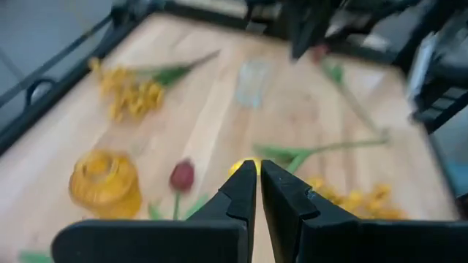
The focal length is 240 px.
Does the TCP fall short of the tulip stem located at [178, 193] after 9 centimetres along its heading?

yes

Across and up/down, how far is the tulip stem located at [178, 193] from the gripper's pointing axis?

left by 9.8 centimetres and down by 14.9 centimetres

